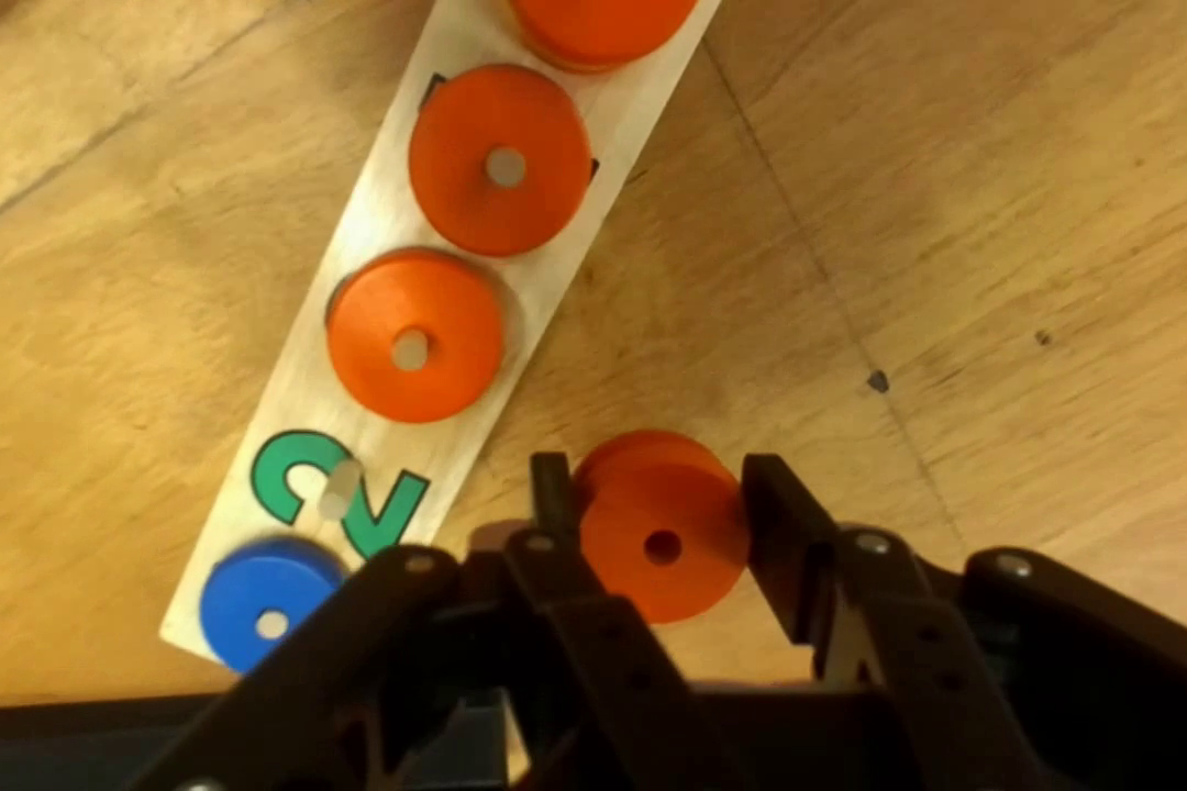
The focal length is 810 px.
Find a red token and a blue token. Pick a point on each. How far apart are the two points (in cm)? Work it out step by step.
Red token: pixel (664, 587), depth ≈ 16.1 cm
Blue token: pixel (252, 605), depth ≈ 19.8 cm
Difference in the image plane ≈ 9.5 cm
Depth difference = 19.8 - 16.1 = 3.7 cm
Distance = √(difference in the image plane² + depth difference²) = √(9.5² + 3.7²) = 10.2 cm
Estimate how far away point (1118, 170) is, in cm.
19.4
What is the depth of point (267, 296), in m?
0.199
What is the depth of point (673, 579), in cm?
16.1
